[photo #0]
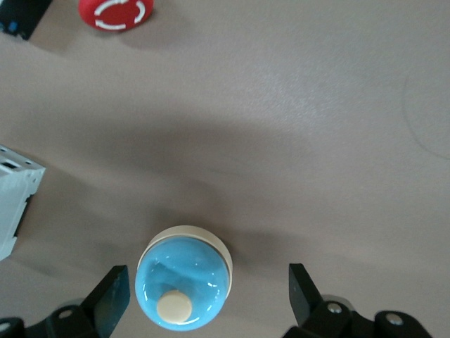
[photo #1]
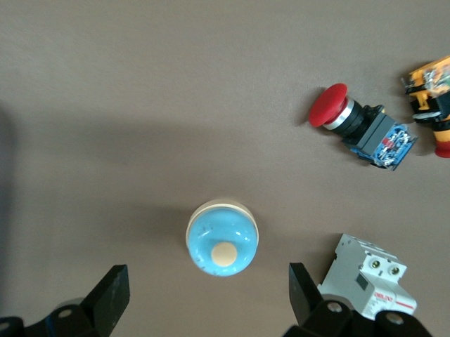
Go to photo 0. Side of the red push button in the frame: left.
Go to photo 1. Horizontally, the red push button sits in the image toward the right.
